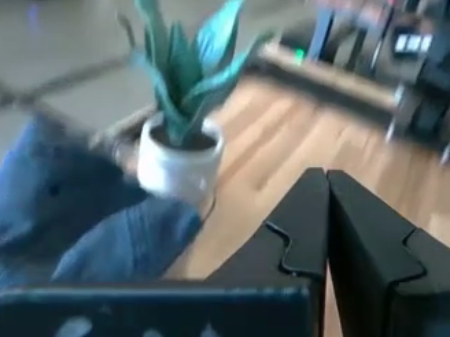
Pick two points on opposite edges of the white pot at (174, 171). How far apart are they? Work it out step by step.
Actual size ≈ 9.0 cm
Opposite edges: (138, 150), (218, 167)
Size in pixels = √((218 − 138)² + (167 − 150)²) = 82 px
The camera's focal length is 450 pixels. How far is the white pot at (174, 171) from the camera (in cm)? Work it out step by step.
Depth = focal length × actual size / size in pixels = 450 × 9.0 / 82 = 49.4 cm
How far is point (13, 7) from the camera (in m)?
2.68
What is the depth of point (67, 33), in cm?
257.3
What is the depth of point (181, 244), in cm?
36.2
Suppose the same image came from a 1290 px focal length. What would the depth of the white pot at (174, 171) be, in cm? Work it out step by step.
Depth = focal length × actual size / size in pixels = 1290 × 9.0 / 82 = 141.6 cm
